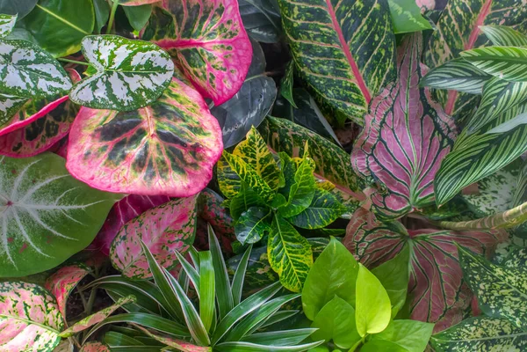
The white leaf with green veins at (122,73) is roughly 95 mm across.
The depth of the rosette of leaves at (276,203) is 993 mm.
In the real scene, the white leaf with green veins at (122,73) and the rosette of leaves at (276,203) are separated by 304 mm, point to point.
